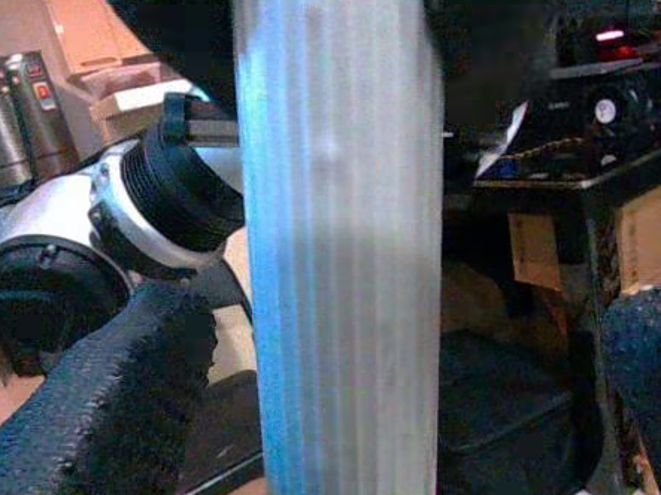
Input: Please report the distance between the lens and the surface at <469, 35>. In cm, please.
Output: 7.6 centimetres
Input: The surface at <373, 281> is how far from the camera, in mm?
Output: 81 millimetres
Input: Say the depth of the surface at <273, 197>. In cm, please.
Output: 8.2 centimetres
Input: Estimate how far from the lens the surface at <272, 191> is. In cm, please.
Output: 8.2 centimetres
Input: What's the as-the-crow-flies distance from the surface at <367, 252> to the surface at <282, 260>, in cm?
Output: 1.2 centimetres
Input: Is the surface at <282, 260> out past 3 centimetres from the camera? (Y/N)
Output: Y
